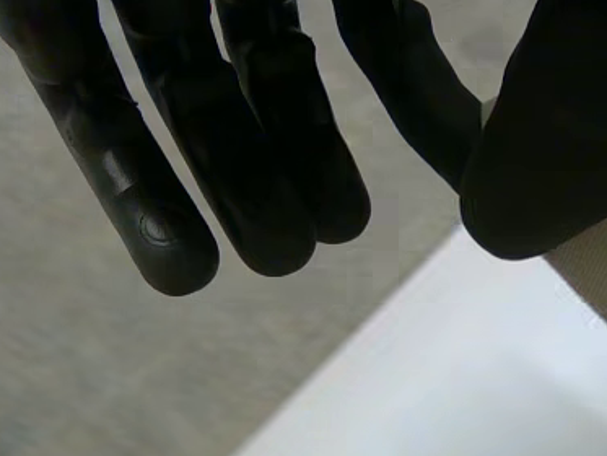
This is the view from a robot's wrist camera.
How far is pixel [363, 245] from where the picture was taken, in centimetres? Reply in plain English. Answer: Seen from the camera, pixel [363, 245] lies at a depth of 59.9 centimetres.
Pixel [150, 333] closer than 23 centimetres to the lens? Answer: No.
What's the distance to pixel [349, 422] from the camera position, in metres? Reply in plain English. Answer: Pixel [349, 422] lies at roughly 0.486 metres from the camera.
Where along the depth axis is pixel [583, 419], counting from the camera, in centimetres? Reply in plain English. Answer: The estimated depth of pixel [583, 419] from the camera is 30.3 centimetres.
